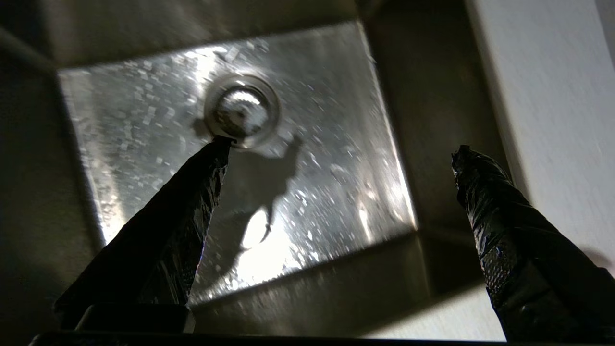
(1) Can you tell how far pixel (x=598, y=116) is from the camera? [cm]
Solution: 36.5
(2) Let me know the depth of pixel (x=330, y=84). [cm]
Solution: 51.3
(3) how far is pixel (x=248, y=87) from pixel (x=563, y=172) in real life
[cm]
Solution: 42.6
